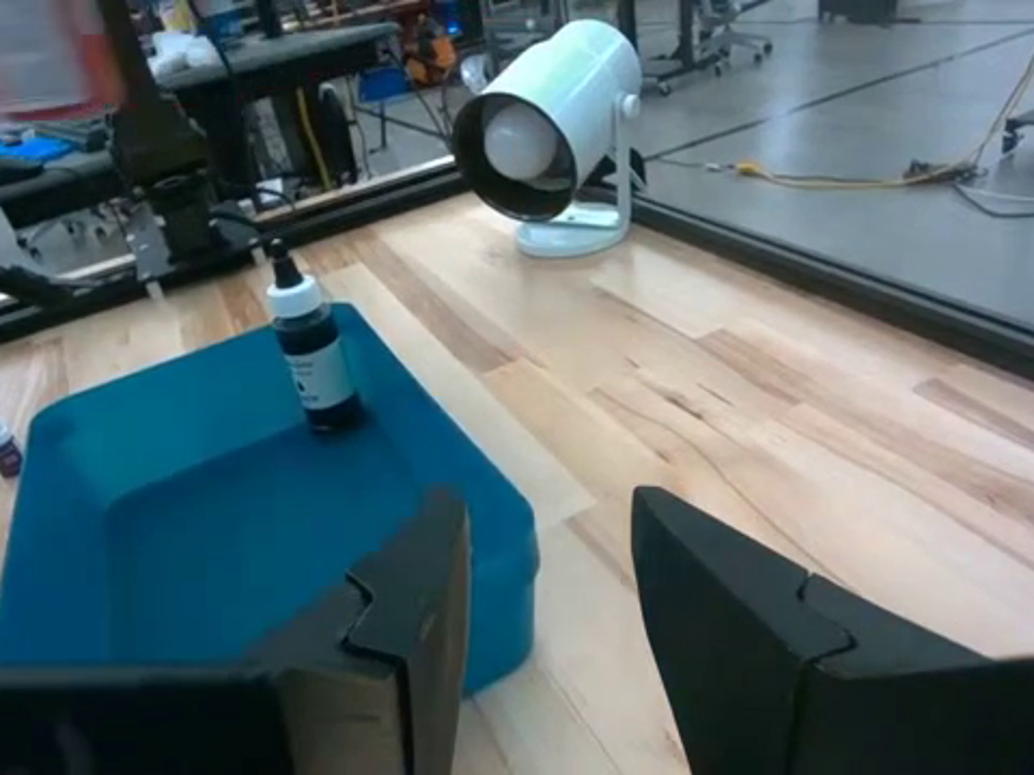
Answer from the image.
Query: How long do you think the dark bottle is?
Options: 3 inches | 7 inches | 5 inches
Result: 5 inches
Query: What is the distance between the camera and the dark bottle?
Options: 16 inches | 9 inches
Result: 16 inches
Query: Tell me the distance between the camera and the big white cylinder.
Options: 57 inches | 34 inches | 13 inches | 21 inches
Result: 21 inches
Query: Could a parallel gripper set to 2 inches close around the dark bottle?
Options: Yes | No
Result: Yes
